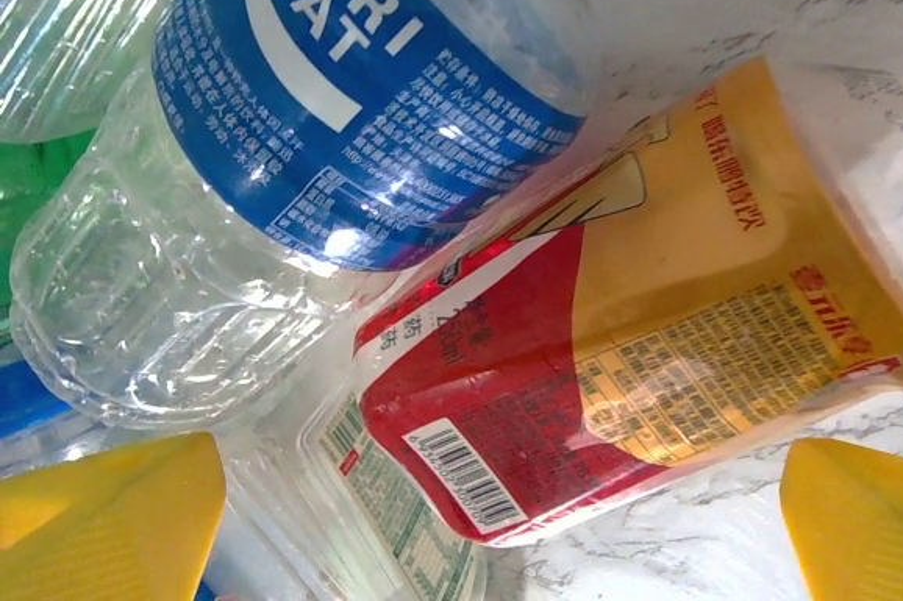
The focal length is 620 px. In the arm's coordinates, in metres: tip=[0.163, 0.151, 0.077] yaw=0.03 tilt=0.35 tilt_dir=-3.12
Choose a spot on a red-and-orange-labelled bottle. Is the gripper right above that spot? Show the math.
Red-and-orange-labelled bottle: pixel (625, 352)
Where the gripper would land: (524, 425)
Gap right in the picture ≈ 0.015 m
Gap up in the picture ≈ 0.018 m
Picture right, in the arm's axes = (cos(yaw), sin(yaw)) = (cos(0.03), sin(0.03)) = (1.000, 0.030)
Picture up, in the arm's axes = (-sin(yaw), cos(yaw)) = (-0.030, 1.000)
Move = gap right * picture right + gap up * picture up = 0.015 * (1.000, 0.030) + 0.018 * (-0.030, 1.000) = (0.014, 0.018) m
Goal = tip + move = (0.163, 0.151) + (0.014, 0.018) = (0.177, 0.169) m
Distance to move = sqrt(0.014^2 + 0.018^2) = 0.023 m
Lined up (within 0.02 m)? 0.023 >= 0.02, so no
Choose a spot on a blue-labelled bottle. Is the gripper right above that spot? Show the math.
Blue-labelled bottle: pixel (346, 56)
Where the gripper would land: (524, 425)
Gap right in the picture ≈ -0.024 m
Gap up in the picture ≈ 0.059 m
Picture right, in the arm's axes = (cos(yaw), sin(yaw)) = (cos(0.03), sin(0.03)) = (1.000, 0.030)
Picture up, in the arm's axes = (-sin(yaw), cos(yaw)) = (-0.030, 1.000)
Move = gap right * picture right + gap up * picture up = -0.024 * (1.000, 0.030) + 0.059 * (-0.030, 1.000) = (-0.026, 0.058) m
Goal = tip + move = (0.163, 0.151) + (-0.026, 0.058) = (0.137, 0.209) m
Distance to move = sqrt((-0.026)^2 + 0.058^2) = 0.064 m
Lined up (within 0.02 m)? 0.064 >= 0.02, so no
